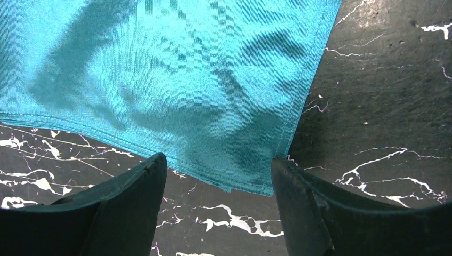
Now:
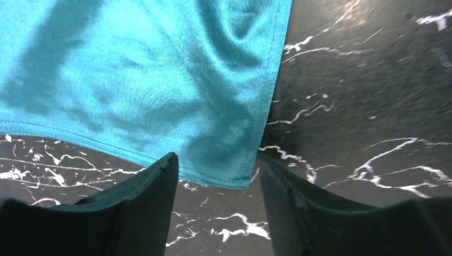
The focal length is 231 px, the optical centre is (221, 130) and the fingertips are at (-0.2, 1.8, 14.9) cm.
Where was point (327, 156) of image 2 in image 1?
[316, 157]
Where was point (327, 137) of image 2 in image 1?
[318, 138]
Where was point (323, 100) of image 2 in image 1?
[318, 100]
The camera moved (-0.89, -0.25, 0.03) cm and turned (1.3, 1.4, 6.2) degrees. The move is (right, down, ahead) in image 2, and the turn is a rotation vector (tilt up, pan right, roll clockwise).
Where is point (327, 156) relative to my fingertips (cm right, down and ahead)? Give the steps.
Same point in image 1: (316, 157)
Lens distortion: small
Corrected for the turn = (316, 157) rotated by (-1.3, -1.4, -6.2) degrees = (312, 152)
Parallax in x = 312 - 327 = -15 px
Pixels from centre = 312 - 221 = 91 px
Depth = (focal length * move right - pixels from centre * move ahead) / parallax = (231 * (-0.89) - 91 * 0.03) / (-15) = (-205.59 - 2.73) / (-15) = -208.32 / (-15) = 13.9 cm
Right of the camera = (x - centre x) * depth / focal length = (327 - 221) * 13.9 / 231 = 6.4 cm
Down from the camera = (y - centre y) * depth / focal length = (156 - 130) * 13.9 / 231 = 1.6 cm
From the fingertips = (right, down, depth) - fingertips = (6.4, 1.6, 13.9) - (-0.2, 1.8, 14.9) = (6.6, -0.2, -1.0) cm
Between the fingers? no
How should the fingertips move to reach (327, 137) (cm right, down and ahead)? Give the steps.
Same point in image 1: (318, 138)
Lens distortion: small
Corrected for the turn = (318, 138) rotated by (-1.3, -1.4, -6.2) degrees = (312, 133)
Parallax in x = 312 - 327 = -15 px
Pixels from centre = 312 - 221 = 91 px
Depth = (focal length * move right - pixels from centre * move ahead) / parallax = (231 * (-0.89) - 91 * 0.03) / (-15) = (-205.59 - 2.73) / (-15) = -208.32 / (-15) = 13.9 cm
Right of the camera = (x - centre x) * depth / focal length = (327 - 221) * 13.9 / 231 = 6.4 cm
Down from the camera = (y - centre y) * depth / focal length = (137 - 130) * 13.9 / 231 = 0.4 cm
From the fingertips = (right, down, depth) - fingertips = (6.4, 0.4, 13.9) - (-0.2, 1.8, 14.9) = (6.6, -1.4, -1.0) cm
Between the fingers? no
